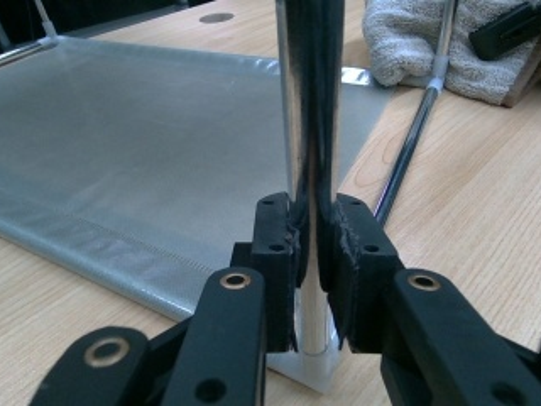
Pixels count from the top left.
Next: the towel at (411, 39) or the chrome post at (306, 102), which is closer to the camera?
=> chrome post
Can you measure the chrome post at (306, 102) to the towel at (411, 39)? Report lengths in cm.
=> 26.7
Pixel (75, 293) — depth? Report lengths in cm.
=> 17.5
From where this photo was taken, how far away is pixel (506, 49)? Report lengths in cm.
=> 26.3
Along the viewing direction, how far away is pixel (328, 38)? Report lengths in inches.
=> 2.5
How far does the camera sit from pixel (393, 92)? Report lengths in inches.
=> 12.0
